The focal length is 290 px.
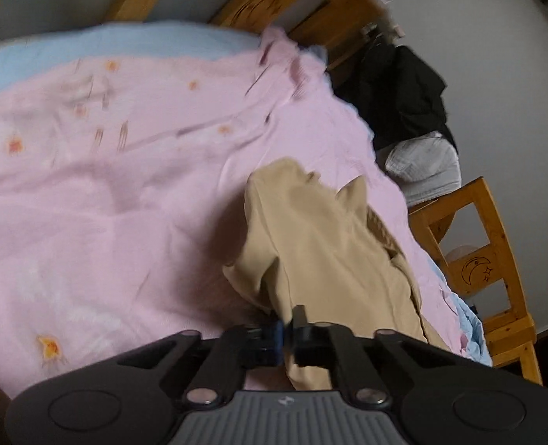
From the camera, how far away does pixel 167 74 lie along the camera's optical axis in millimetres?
233

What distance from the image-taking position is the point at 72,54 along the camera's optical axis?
0.517 ft

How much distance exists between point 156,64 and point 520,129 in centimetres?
253.9

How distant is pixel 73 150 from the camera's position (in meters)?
0.133

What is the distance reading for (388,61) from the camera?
817mm

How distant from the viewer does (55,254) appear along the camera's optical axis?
11.0 centimetres

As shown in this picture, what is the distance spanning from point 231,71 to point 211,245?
0.235 metres

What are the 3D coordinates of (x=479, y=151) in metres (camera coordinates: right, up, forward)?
(1.614, 0.600, 1.834)

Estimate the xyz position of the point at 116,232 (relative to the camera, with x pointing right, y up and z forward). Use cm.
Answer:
(-8.7, -0.4, 14.4)

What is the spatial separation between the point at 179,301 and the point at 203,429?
0.374 feet

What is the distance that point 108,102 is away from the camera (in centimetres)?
16.7

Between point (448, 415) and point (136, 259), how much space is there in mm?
154

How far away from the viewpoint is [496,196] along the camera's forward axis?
1.893 meters

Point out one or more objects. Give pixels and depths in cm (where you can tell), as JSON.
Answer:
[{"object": "pink cover", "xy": [109, 206], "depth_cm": 14.3}, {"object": "tan garment", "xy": [323, 253]}, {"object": "pale folded cloth", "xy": [424, 167], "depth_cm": 99.3}, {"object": "wooden bed rail", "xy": [490, 245]}]

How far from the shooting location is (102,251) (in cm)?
13.4

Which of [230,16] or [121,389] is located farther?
[230,16]

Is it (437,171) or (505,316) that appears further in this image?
(437,171)

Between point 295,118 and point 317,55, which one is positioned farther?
point 317,55
